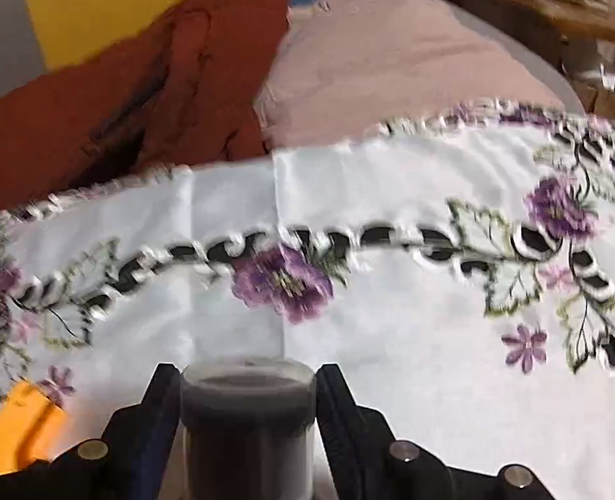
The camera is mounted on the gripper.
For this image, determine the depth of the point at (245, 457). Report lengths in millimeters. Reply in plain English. The camera is separated from the point at (245, 457) by 95 millimetres.
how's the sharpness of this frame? Somewhat soft and blurry
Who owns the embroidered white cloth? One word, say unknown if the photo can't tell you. Unknown
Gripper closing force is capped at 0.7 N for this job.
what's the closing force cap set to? 0.7 N
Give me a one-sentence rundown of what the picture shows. A black gripper with a cylindrical object at its center is over a white cloth embroidered with purple flowers and leaves, with rust-colored and pale pink fabric behind it.
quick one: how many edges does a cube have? 12 edges
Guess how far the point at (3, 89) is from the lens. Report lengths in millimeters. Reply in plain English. The point at (3, 89) has a depth from the camera of 627 millimetres.
